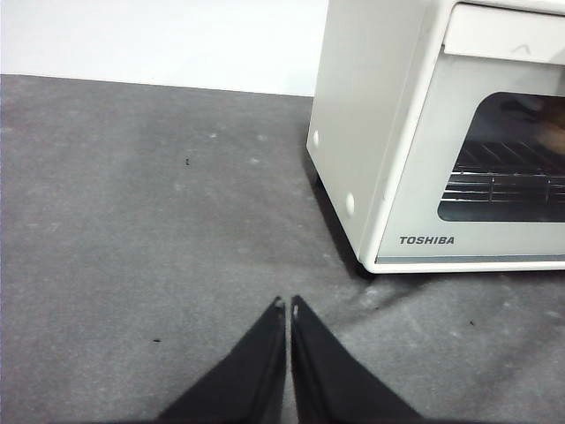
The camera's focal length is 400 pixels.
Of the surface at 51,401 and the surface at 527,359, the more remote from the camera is the surface at 527,359.
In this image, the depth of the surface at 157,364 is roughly 23.3 cm.
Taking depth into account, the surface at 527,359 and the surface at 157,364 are 23.7 cm apart.
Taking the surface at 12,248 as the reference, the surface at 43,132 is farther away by 17.0 cm.
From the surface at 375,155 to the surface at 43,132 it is 40.4 cm.
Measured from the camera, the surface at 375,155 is 26.1 cm away.
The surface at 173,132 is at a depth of 51.2 cm.
